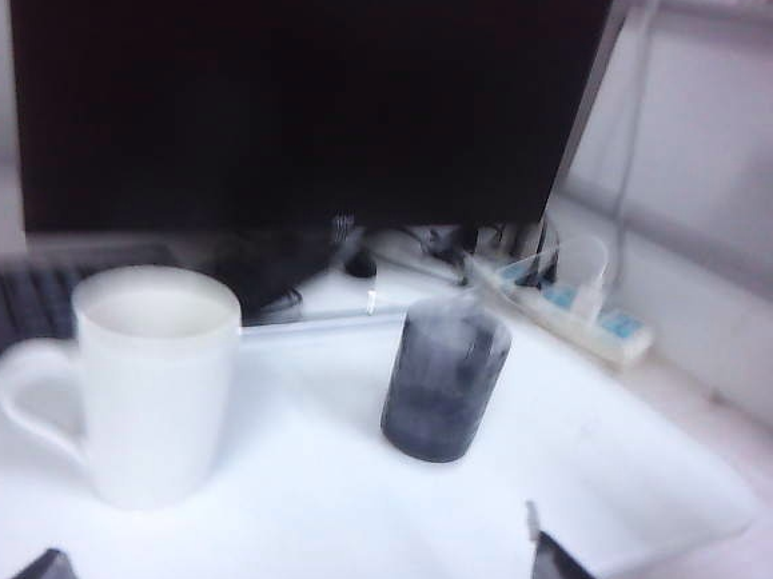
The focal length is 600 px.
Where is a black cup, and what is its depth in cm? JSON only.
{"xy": [442, 350], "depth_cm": 39.1}
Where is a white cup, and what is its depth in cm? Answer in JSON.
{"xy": [151, 362], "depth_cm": 29.6}
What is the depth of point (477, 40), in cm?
54.0
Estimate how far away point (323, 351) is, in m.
0.54
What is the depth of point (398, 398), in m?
0.43
